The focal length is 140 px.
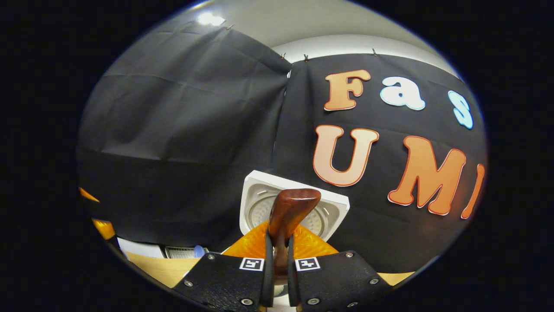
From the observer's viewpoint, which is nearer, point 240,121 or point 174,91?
point 174,91

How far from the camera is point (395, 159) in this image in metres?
0.401

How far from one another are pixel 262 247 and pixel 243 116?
2.542 ft

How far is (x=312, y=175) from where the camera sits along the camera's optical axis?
2.234 ft

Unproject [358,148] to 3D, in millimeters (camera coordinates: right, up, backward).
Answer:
(340, 50, -521)

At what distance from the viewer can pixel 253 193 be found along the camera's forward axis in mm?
278

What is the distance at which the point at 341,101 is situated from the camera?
60.6 centimetres

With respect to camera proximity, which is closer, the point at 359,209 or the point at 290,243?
the point at 290,243

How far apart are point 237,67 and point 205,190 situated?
87.2 centimetres

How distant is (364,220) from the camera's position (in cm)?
43.4

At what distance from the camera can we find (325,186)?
613 mm

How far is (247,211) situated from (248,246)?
0.702 feet

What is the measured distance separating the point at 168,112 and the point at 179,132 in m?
0.130

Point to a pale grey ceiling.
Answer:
(303, 21)

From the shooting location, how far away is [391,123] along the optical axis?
421mm

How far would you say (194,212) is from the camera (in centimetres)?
65.8

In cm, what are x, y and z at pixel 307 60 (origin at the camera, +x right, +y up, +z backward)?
(24.0, 91.4, -84.4)

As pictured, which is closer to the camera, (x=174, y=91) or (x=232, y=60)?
(x=174, y=91)
